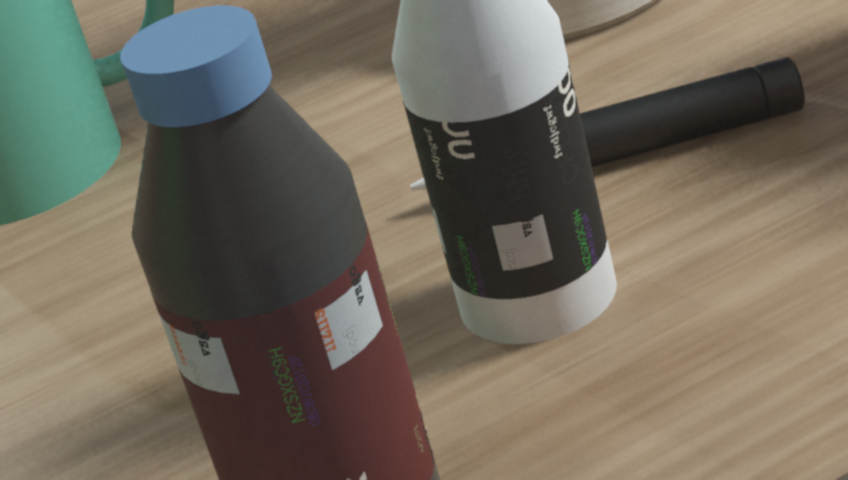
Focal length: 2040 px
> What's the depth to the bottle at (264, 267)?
Close to 43.8 cm.
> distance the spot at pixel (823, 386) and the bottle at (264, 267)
~15.6 cm
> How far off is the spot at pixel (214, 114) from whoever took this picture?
43.0 cm or so.
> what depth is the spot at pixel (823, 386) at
Around 51.1 cm.
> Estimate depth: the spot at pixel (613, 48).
Approximately 69.2 cm.
